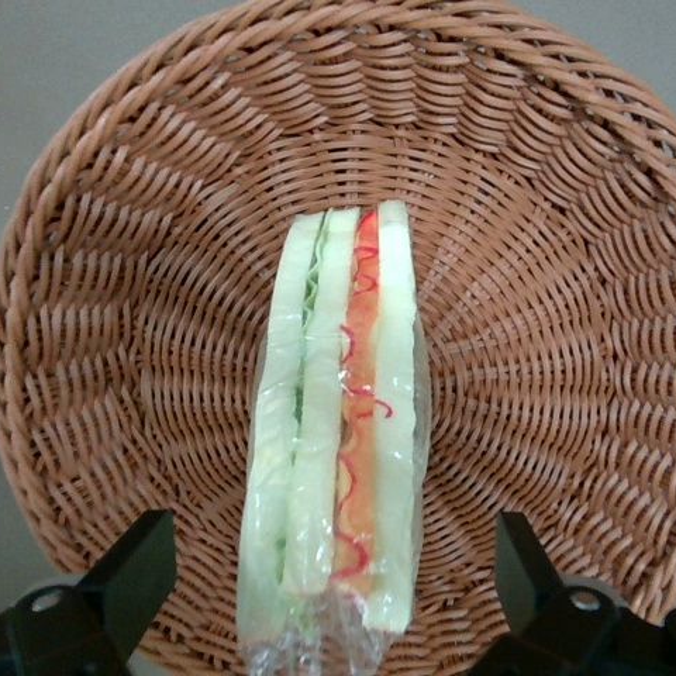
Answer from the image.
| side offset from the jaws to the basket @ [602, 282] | Right 4 inches. |
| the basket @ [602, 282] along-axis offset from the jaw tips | 3 inches. |
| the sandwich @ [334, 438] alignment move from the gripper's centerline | Left 0 inches / up 1 inch. |
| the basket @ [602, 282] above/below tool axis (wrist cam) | Up 3 inches. |
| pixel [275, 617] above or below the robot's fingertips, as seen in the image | Below. |
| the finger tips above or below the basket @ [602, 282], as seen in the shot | Below. |
